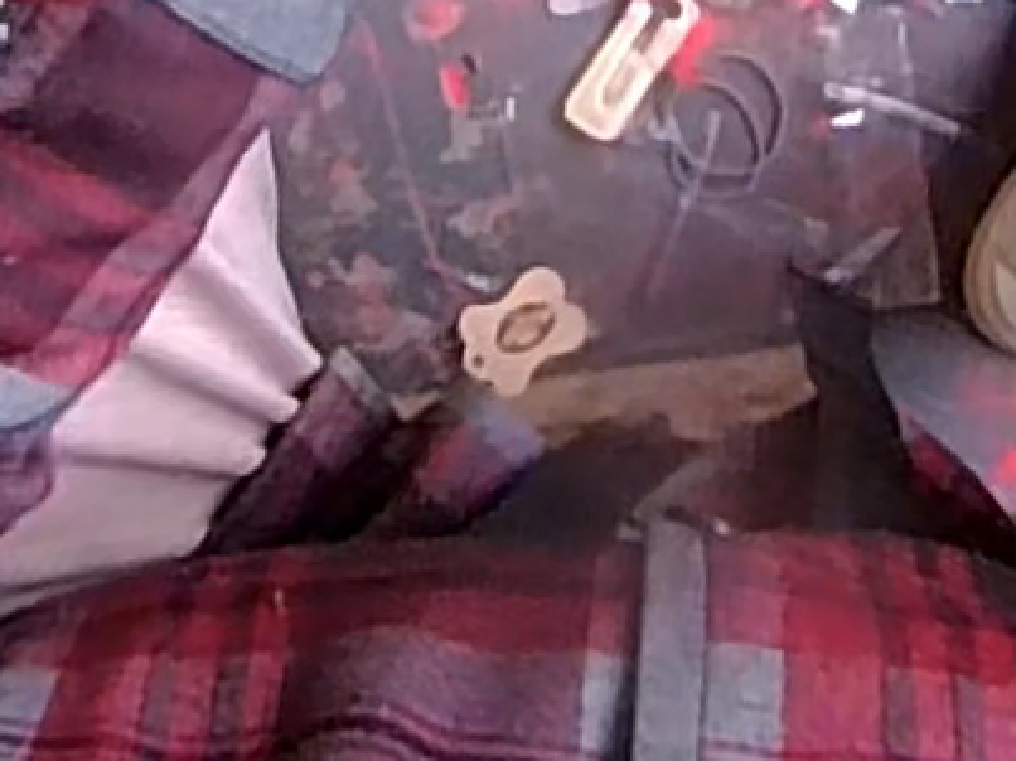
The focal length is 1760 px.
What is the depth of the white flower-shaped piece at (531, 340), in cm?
80.6
